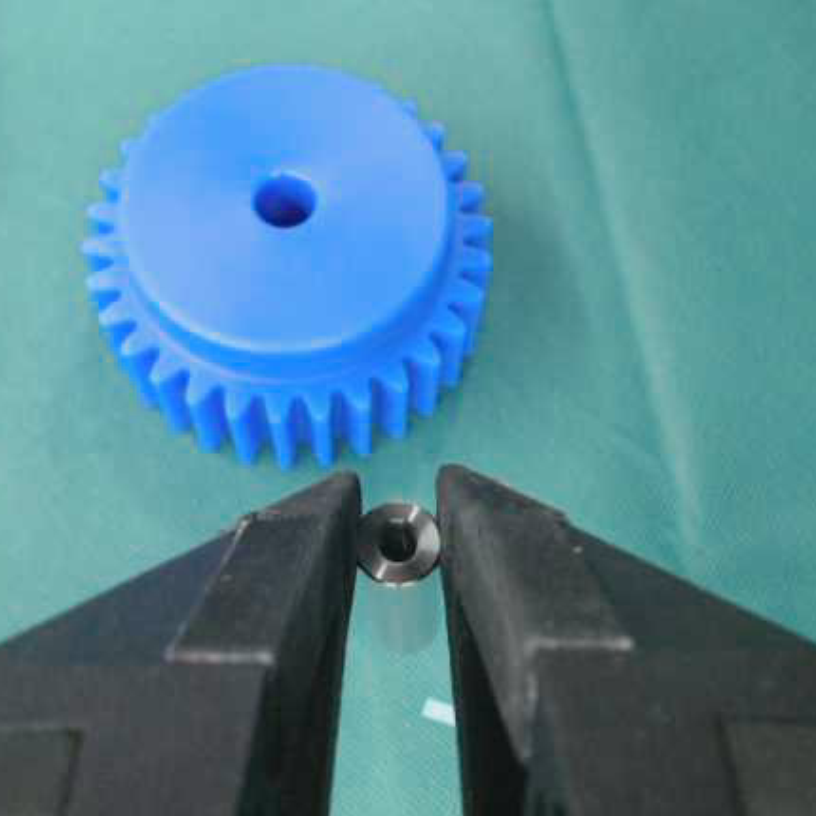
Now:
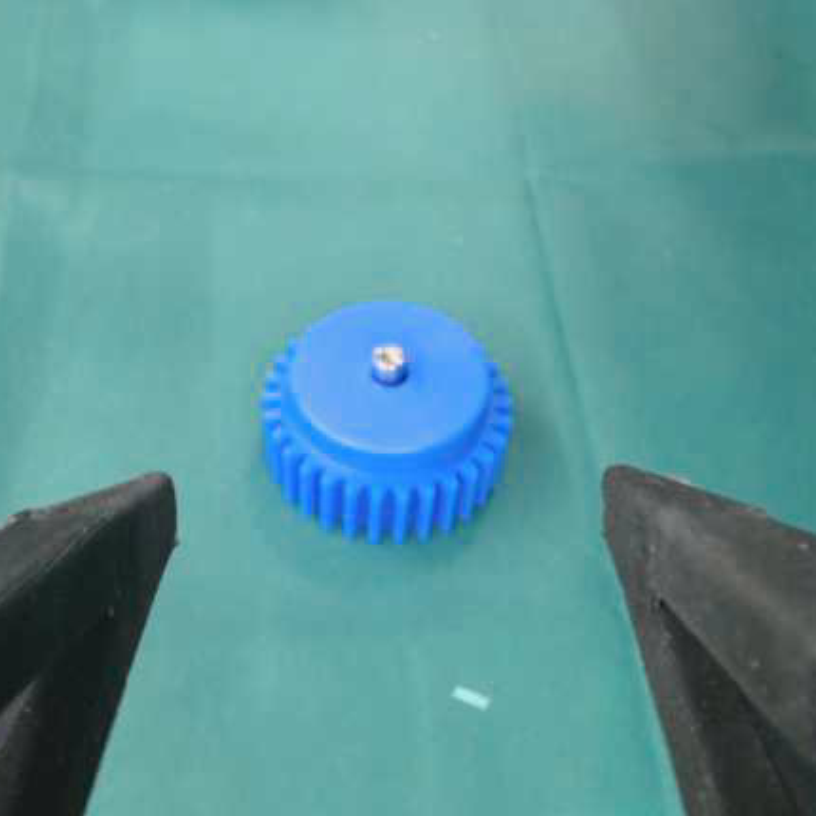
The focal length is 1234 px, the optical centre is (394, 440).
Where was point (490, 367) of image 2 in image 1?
[454, 166]
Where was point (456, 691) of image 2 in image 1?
[427, 706]
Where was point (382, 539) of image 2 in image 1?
[298, 461]
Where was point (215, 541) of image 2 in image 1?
[43, 485]
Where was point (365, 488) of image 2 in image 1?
[257, 403]
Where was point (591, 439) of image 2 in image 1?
[617, 259]
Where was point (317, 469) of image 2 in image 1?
[179, 376]
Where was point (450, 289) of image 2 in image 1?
[384, 8]
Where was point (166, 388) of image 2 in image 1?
out of view
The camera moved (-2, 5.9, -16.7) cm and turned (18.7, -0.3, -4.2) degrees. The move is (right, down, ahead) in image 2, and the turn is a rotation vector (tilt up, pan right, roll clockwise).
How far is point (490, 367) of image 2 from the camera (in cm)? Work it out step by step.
In image 1: (454, 166)
Lens distortion: small
Corrected for the turn = (454, 166) rotated by (-18.7, 0.3, 4.2) degrees = (464, 579)
Shift in y = 579 - 367 = 212 px
Pixels from centre = 579 - 440 = 139 px
Depth = (focal length * move down - pixels from centre * move ahead) / shift = (1234 * 5.9 - 139 * (-16.7)) / 212 = (7280.6 - (-2321.3)) / 212 = 9601.9 / 212 = 45.3 cm
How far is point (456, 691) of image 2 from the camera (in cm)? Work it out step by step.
In image 1: (427, 706)
Lens distortion: small
Corrected for the turn = (427, 706) rotated by (-18.7, 0.3, 4.2) degrees = (400, 1180)
Shift in y = 1180 - 691 = 489 px
Pixels from centre = 1180 - 440 = 740 px
Depth = (focal length * move down - pixels from centre * move ahead) / shift = (1234 * 5.9 - 740 * (-16.7)) / 489 = (7280.6 - (-12358)) / 489 = 19638.6 / 489 = 40.2 cm
